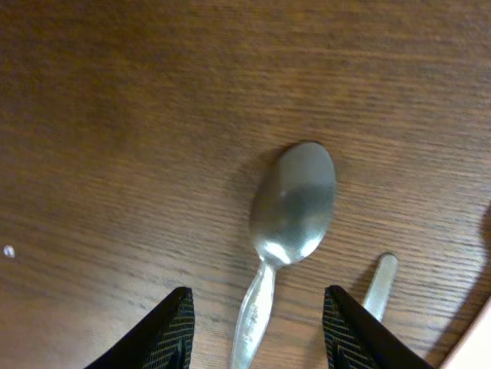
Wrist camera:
[request] In this picture, the spoon at (290, 206) is left of the gripper or right?
1) left 2) right
[reply] 2
[request] Quick one: in the hand's frame, is the spoon at (290, 206) up or down from the tool line, and how far (inches)?
[reply] up by 0.5 inches
[request] Tell me how much farther the gripper must advance to line up with the spoon at (290, 206).
1) 2.3 inches 2) 1.4 inches
[reply] 2
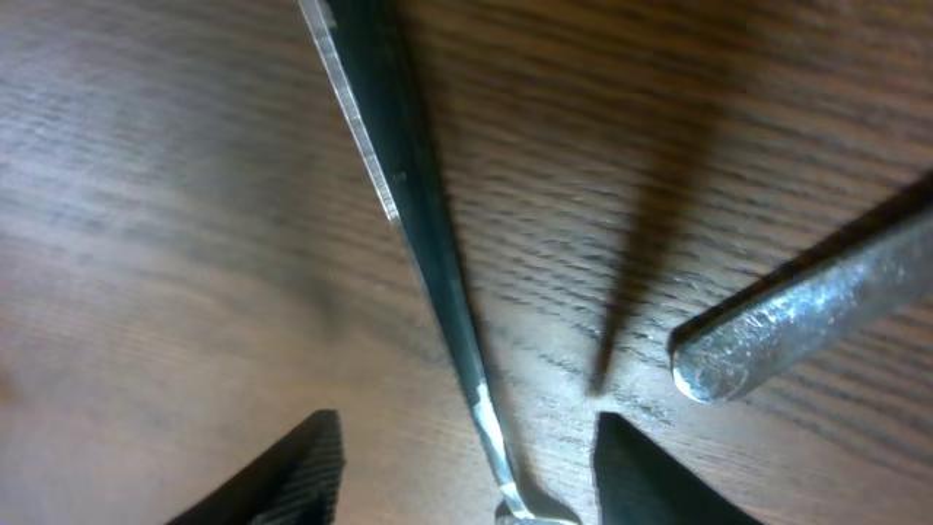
[request] In this picture, the thin metal utensil at (395, 175) is left of the gripper or right?
1) left 2) right
[reply] 1
[request] Quick one: in the hand's frame, is the thin metal utensil at (395, 175) up or down from the tool line, and how far?
1) up by 2.0 inches 2) down by 2.0 inches
[reply] 1
[request] Tell me how much farther the gripper must advance to line up with the thin metal utensil at (395, 175). Give it in inches.
[reply] 0.4 inches
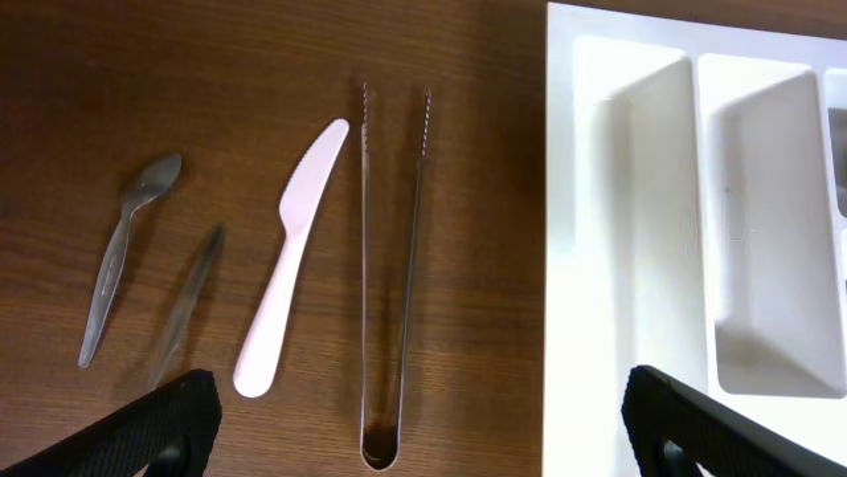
[request] In this picture, the white plastic knife at (293, 252) is left of the gripper or right?
1) left 2) right
[reply] 1
[request] Tell me how much farther the gripper must advance to line up with the metal spoon at (122, 252).
1) 5.8 inches 2) 2.9 inches
[reply] 1
